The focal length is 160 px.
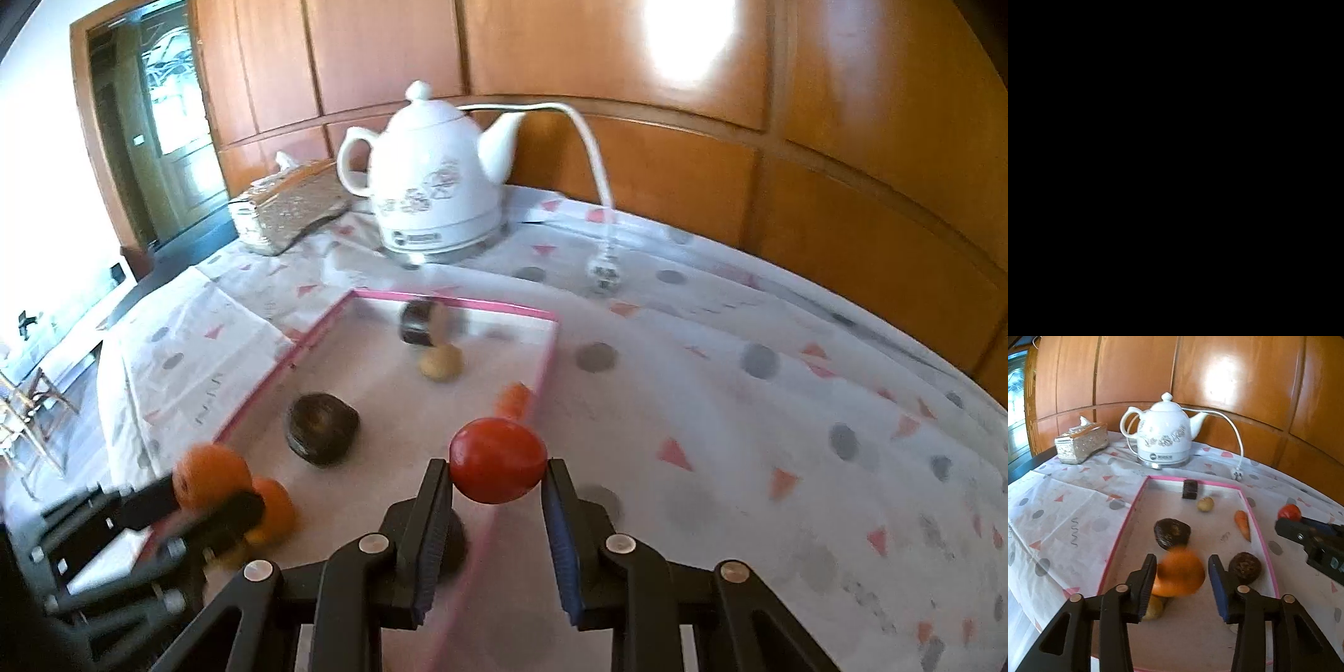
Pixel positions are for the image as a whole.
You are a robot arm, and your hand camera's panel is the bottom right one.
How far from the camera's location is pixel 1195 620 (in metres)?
0.128

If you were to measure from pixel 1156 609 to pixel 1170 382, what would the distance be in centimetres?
57.6

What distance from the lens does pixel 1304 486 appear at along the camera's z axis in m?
0.402

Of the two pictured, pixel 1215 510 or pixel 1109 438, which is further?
pixel 1109 438

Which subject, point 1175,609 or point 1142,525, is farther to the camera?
point 1142,525

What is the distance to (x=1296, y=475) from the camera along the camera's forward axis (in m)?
0.416

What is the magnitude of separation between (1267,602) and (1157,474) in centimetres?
33.4

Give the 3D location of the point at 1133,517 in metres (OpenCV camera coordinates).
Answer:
(-0.062, 0.019, 0.223)

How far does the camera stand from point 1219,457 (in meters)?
0.453

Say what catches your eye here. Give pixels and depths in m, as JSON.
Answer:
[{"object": "silver tissue box", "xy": [1082, 443], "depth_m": 0.396}, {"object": "white electric kettle", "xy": [1166, 432], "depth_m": 0.340}, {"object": "dark block", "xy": [1189, 488], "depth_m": 0.269}, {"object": "small potato", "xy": [1205, 504], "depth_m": 0.255}, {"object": "shallow pink-rimmed tray", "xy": [1122, 533], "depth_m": 0.186}, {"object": "carrot", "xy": [1243, 523], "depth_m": 0.231}]

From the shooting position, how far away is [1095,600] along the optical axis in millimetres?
65

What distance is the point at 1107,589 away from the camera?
0.134 metres

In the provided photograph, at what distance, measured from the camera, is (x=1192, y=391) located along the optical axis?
405mm

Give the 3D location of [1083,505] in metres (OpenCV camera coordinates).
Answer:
(-0.171, 0.000, 0.259)

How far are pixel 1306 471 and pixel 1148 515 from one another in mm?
517

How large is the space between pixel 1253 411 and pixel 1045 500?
0.591m

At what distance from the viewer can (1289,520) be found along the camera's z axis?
0.122 metres

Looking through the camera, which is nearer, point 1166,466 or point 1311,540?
point 1311,540
